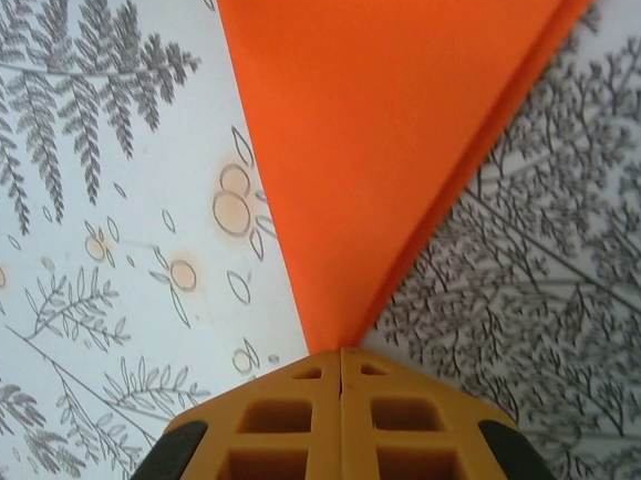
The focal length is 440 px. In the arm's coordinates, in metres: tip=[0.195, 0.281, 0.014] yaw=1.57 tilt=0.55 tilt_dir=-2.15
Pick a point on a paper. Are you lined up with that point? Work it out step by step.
Paper: at (392, 116)
Going straight down, the gripper lands at: (345, 368)
Gap right in the image ~ 0.011 m
Gap up in the image ~ 0.053 m
Image right, in the arm's axes = (cos(yaw), sin(yaw)) = (cos(1.57), sin(1.57)) = (0.001, 1.000)
Image up, in the arm's axes = (-sin(yaw), cos(yaw)) = (-1.000, 0.001)
Move = gap right * image right + gap up * image up = 0.011 * (0.001, 1.000) + 0.053 * (-1.000, 0.001) = (-0.053, 0.011) m
Target = tip + move = (0.195, 0.281) + (-0.053, 0.011) = (0.142, 0.292) m
Length of the move = sqrt((-0.053)**2 + 0.011**2) = 0.054 m
Lined up (within 0.02 m)? 0.054 >= 0.02, so no
